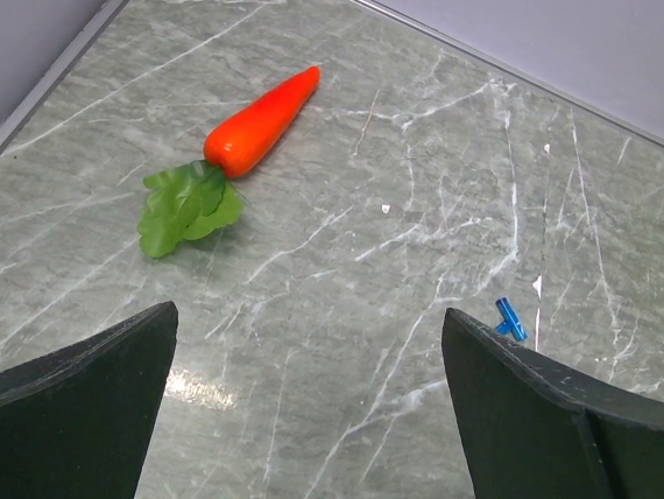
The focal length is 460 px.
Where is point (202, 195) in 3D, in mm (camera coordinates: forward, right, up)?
(367, -104, 43)

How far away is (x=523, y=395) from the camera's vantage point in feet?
0.286

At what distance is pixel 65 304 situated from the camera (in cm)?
33.6

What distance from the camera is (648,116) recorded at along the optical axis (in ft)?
2.071

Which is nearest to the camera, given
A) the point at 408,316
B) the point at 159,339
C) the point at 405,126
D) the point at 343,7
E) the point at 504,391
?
the point at 504,391

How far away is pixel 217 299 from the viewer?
369mm

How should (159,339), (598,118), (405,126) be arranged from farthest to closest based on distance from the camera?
1. (598,118)
2. (405,126)
3. (159,339)

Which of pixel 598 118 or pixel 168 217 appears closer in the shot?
pixel 168 217

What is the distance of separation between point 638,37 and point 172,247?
0.587m

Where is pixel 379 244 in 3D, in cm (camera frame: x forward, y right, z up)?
(43.5, 4.5, 0.5)

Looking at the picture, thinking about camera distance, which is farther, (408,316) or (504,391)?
(408,316)

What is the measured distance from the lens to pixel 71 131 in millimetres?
398

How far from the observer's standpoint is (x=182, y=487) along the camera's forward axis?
30.6cm

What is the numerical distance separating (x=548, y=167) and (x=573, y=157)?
50 mm

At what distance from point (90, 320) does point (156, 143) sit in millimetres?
170

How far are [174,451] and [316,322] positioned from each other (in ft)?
0.476

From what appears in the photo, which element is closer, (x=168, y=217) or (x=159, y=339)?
(x=159, y=339)

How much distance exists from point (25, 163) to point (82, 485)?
0.369 m

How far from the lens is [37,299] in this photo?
332 mm

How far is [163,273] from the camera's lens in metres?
0.366

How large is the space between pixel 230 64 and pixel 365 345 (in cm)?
32.1

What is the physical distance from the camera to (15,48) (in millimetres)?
405

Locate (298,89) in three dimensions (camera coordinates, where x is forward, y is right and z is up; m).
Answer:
(0.462, -0.033, 0.161)
